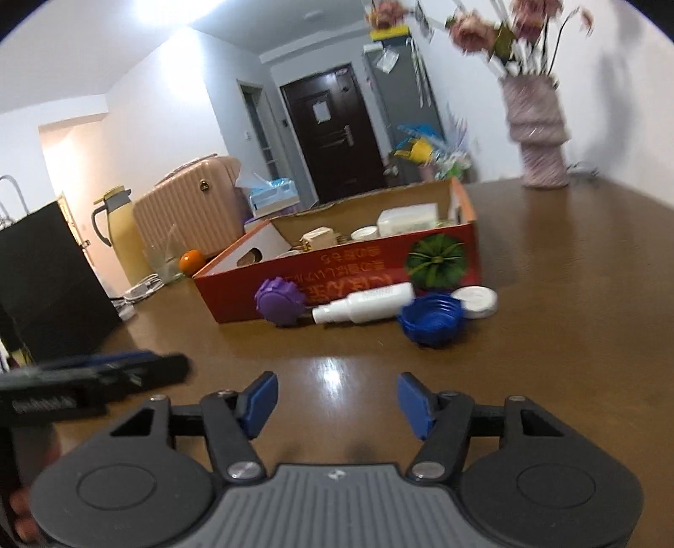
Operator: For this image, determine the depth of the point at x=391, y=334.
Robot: 0.269 metres
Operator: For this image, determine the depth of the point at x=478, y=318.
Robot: 0.248 metres
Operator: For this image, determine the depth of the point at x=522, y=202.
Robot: 0.465 metres
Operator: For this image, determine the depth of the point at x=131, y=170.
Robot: 2.702 metres
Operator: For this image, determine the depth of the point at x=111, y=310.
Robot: 0.571 metres
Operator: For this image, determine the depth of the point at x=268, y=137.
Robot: 3.705 metres
